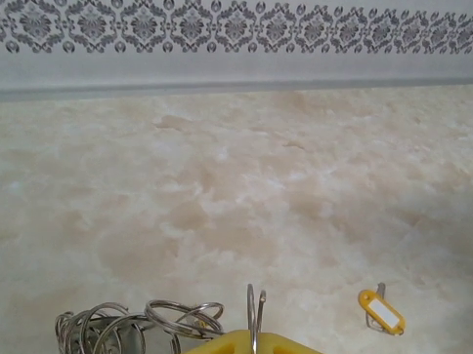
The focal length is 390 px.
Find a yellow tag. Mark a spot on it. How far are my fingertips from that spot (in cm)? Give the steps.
Where the fingertips would meet: at (254, 351), depth ≈ 9.4 cm
Yellow tag: at (393, 323), depth ≈ 36.1 cm
Forward = object depth - fingertip depth = 36.1 - 9.4 = 26.7 cm
Right of the fingertips ≈ 13.3 cm
Down from the fingertips ≈ 7.1 cm
Distance = sqrt(forward^2 + right^2 + down^2) = sqrt(26.7^2 + 13.3^2 + 7.1^2) = 30.7 cm
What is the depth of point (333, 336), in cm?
34.2
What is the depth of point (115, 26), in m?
0.46
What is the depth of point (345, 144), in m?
0.52
